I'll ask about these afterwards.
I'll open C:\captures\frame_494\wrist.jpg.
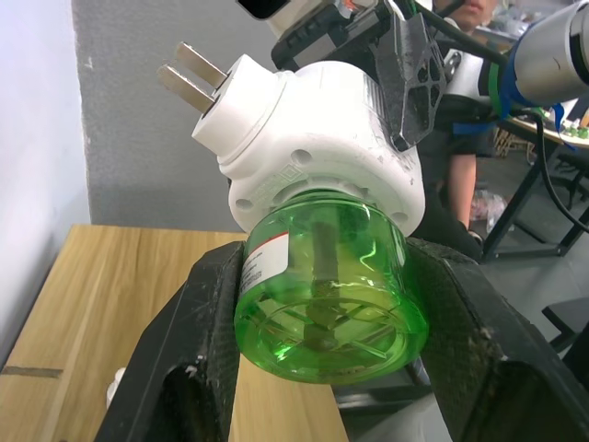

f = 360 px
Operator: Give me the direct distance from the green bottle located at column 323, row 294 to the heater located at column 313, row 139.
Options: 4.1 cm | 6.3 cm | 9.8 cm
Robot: 4.1 cm
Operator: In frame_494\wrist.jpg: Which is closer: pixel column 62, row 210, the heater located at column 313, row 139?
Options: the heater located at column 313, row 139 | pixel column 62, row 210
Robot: the heater located at column 313, row 139
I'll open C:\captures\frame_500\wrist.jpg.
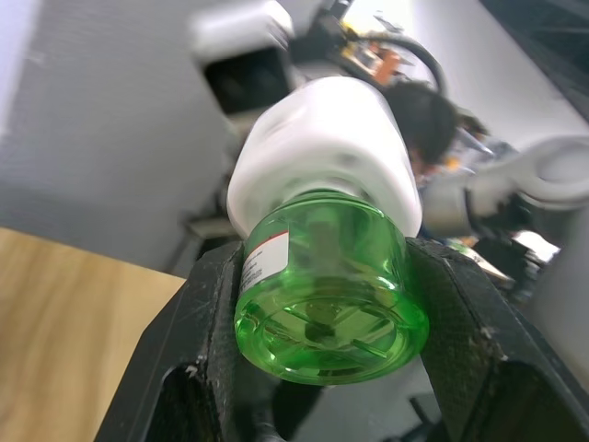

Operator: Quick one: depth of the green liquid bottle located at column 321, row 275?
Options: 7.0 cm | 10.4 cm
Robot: 7.0 cm
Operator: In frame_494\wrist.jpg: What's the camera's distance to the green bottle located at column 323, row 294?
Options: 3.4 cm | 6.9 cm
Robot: 6.9 cm
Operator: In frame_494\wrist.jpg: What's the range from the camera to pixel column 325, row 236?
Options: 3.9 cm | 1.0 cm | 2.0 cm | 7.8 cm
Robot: 7.8 cm
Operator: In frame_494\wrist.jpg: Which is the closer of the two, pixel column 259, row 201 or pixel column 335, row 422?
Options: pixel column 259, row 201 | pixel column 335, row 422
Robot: pixel column 259, row 201
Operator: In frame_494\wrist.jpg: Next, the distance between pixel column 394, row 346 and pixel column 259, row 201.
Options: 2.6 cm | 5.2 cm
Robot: 5.2 cm
